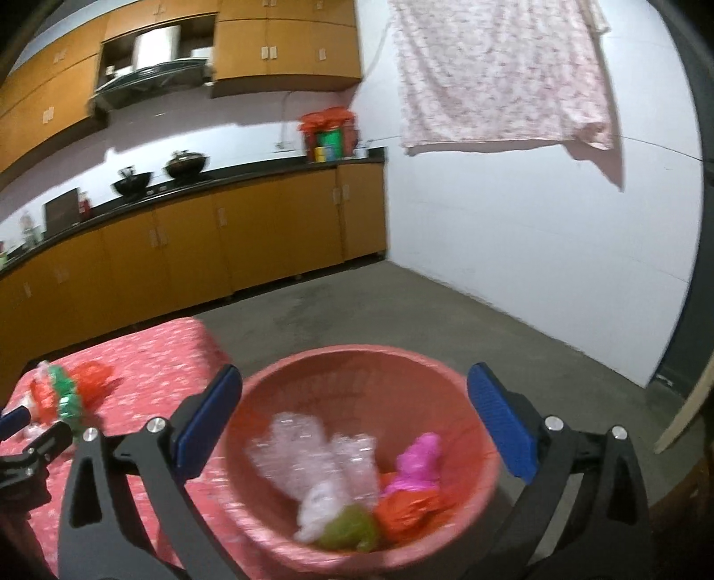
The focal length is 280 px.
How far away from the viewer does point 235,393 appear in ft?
0.325

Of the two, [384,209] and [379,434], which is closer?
[379,434]

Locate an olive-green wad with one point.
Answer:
(350,531)

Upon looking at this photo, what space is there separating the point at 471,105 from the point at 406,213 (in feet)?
2.786

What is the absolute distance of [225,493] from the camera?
158 mm

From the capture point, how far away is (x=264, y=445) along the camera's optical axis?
0.827 feet

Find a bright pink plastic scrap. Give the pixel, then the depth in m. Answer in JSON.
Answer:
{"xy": [420, 460], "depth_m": 0.271}

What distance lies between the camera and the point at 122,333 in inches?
50.11

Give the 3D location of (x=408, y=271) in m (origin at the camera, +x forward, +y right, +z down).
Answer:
(1.888, 0.374, -0.139)

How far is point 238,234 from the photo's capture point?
1.493 meters

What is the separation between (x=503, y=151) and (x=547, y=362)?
3.088ft

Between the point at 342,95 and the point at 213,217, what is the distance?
155.8cm

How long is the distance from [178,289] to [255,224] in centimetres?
61.7

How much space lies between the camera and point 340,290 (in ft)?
5.524

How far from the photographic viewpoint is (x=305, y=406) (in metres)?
0.345

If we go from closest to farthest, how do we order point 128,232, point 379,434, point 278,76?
point 379,434 → point 128,232 → point 278,76

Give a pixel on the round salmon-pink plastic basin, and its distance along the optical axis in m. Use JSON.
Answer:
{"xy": [357, 451], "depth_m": 0.324}

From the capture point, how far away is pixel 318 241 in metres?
1.765

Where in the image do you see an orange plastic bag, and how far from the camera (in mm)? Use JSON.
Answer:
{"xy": [411, 509], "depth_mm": 210}

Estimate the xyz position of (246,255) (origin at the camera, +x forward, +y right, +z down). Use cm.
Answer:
(156.0, -65.7, -21.2)

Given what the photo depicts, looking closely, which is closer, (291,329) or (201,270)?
(291,329)
